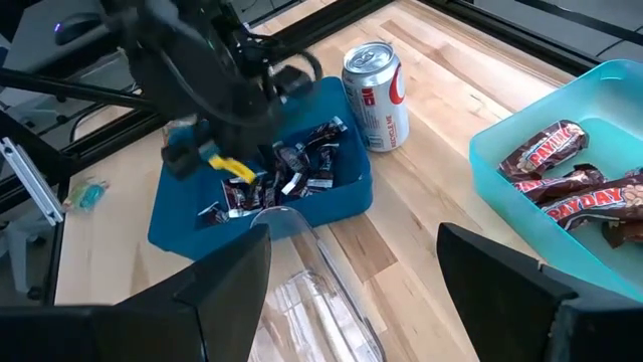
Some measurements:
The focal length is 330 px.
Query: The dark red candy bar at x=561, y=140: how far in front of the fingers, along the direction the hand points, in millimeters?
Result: 225 mm
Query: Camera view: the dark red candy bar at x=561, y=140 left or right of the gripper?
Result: Right
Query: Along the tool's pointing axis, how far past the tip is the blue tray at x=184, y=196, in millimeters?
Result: 298 mm
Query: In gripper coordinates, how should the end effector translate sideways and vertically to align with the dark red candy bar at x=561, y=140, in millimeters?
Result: 224 mm to the right, 21 mm down
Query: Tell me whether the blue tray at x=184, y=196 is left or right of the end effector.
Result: Left
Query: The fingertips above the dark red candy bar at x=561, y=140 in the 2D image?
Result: No
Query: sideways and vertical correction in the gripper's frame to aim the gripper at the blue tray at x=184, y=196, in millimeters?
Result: 201 mm to the left, 114 mm down
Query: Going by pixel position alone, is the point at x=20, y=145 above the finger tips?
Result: Yes
